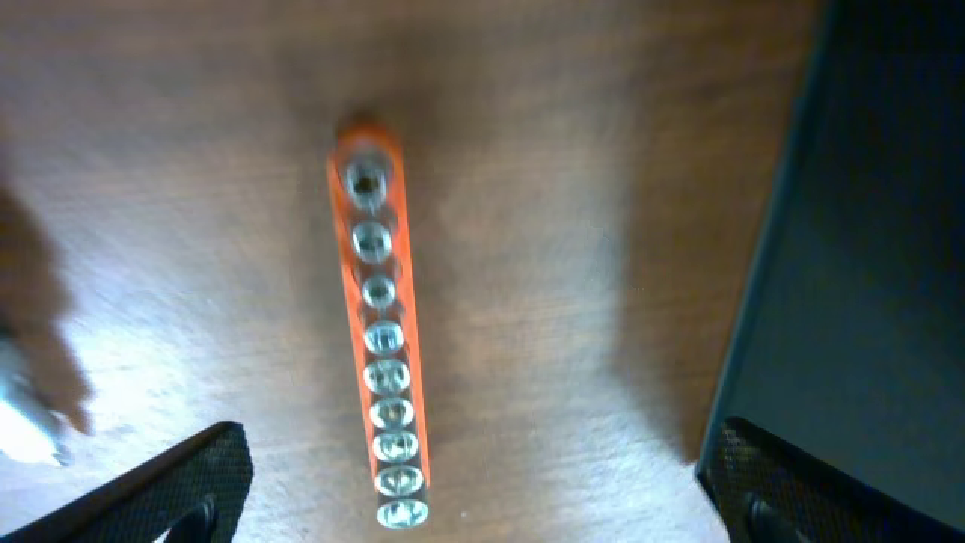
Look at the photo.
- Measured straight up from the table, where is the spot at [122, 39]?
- 0 mm.
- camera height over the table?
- 115 mm.
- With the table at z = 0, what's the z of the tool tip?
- 51 mm.
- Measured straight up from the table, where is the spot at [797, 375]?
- 25 mm.
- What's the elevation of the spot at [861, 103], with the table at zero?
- 18 mm.
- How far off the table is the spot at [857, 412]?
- 45 mm.
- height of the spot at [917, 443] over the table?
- 59 mm.
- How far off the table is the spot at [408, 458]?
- 20 mm.
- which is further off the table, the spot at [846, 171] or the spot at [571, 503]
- The spot at [846, 171].
